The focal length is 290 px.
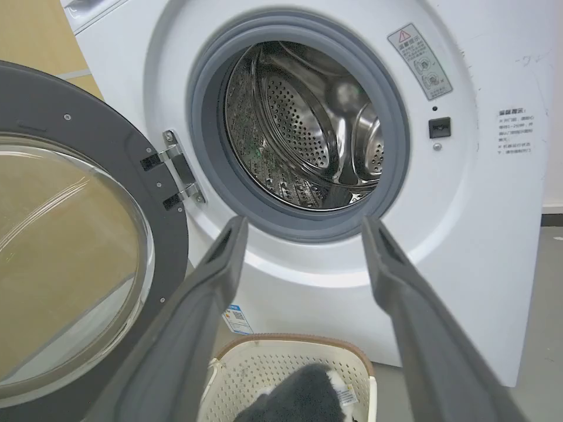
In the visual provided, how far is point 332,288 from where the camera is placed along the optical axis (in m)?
0.498

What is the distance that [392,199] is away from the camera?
380 millimetres

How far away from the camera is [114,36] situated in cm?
42.8

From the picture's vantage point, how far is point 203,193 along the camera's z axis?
53.9 cm

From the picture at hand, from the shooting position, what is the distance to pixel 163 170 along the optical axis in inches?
19.09

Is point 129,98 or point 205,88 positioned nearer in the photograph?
point 205,88

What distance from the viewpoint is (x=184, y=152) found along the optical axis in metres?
0.505

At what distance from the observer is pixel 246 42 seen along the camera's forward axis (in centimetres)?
35.5

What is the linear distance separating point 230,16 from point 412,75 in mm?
232

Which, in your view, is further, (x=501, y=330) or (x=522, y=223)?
(x=501, y=330)

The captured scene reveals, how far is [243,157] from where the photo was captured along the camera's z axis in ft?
1.939

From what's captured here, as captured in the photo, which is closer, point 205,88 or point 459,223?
point 459,223

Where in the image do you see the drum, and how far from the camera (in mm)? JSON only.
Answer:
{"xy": [301, 123], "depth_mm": 748}

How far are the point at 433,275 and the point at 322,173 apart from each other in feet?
1.543

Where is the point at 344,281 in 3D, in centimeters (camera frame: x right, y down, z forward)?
(10.7, 12.0, 48.3)

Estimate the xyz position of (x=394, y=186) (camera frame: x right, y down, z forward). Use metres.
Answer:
(0.148, -0.033, 0.366)

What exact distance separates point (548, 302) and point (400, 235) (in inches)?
18.91

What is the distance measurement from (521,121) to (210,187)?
452 millimetres
